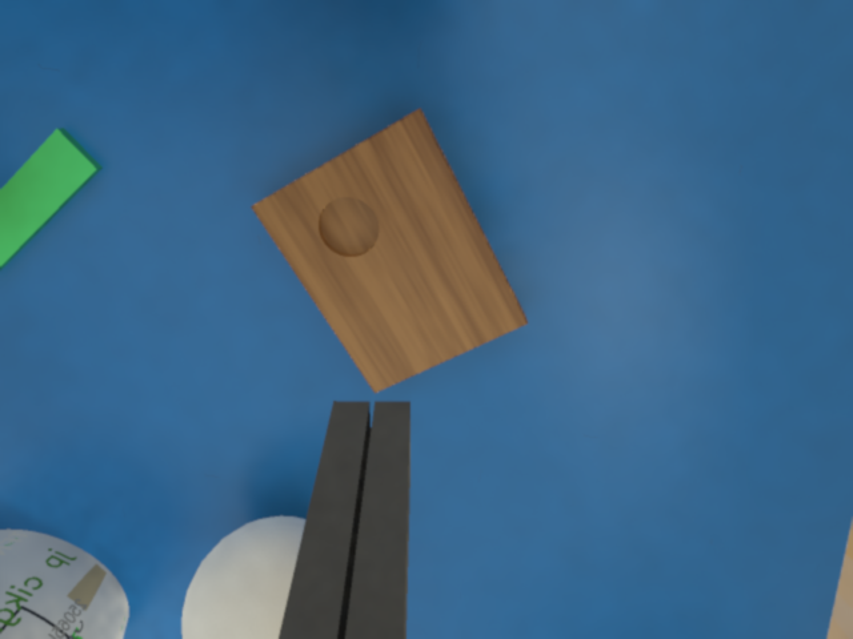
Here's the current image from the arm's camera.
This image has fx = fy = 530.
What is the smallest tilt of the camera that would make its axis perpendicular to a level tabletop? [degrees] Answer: 24
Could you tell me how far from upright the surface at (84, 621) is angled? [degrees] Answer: 8
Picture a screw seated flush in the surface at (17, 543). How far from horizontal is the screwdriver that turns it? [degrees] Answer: 14
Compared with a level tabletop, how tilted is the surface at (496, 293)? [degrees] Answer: 0
